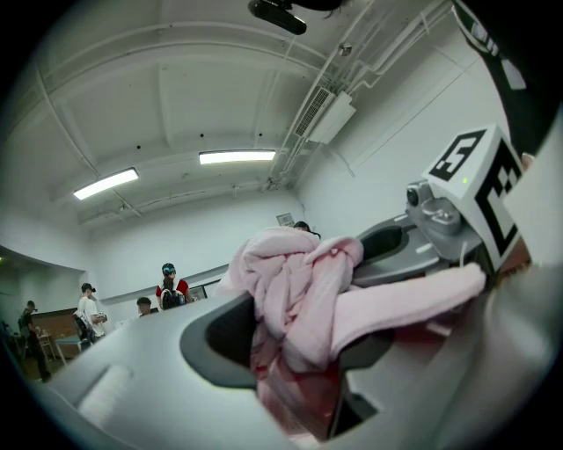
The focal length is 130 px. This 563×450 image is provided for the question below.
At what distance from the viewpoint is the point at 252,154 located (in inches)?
74.34

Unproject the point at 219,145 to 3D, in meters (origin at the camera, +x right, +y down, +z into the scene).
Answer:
(-1.109, -1.362, 1.933)

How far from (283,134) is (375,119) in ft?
5.639

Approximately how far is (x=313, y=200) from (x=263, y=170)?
1.492 m

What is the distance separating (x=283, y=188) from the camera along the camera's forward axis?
12.407 feet

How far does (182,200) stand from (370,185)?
3.837 metres

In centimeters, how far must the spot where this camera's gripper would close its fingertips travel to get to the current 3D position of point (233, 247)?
290.3

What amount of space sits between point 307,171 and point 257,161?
1.299 m

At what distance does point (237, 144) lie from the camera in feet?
6.863

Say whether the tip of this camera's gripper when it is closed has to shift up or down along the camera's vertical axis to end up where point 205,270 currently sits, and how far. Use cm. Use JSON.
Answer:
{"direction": "down", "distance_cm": 87.6}

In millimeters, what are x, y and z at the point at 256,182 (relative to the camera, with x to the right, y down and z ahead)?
(-656, -1002, 2991)

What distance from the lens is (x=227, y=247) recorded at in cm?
270.4

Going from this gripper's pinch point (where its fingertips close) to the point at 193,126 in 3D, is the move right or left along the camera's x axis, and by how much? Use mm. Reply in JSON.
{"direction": "left", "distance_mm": 1399}

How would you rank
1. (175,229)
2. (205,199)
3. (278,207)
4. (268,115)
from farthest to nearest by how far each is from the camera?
(278,207)
(205,199)
(175,229)
(268,115)

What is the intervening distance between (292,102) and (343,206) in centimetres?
220.0

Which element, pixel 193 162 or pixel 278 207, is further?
pixel 278 207

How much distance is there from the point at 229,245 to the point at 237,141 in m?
2.106

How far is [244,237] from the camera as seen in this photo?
2.904m

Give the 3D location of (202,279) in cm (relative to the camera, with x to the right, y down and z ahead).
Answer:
(-167.5, 113.4, 235.5)

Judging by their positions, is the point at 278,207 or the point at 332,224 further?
the point at 278,207

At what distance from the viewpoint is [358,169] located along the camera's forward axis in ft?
7.052

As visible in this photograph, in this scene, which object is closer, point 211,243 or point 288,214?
point 211,243

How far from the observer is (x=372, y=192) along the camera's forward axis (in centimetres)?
204.6

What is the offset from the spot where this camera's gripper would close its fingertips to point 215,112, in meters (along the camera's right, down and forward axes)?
(-1.035, -1.740, 1.393)

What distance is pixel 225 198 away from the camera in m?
3.017

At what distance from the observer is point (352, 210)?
2.474 meters

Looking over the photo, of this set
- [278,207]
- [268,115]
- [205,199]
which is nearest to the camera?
[268,115]
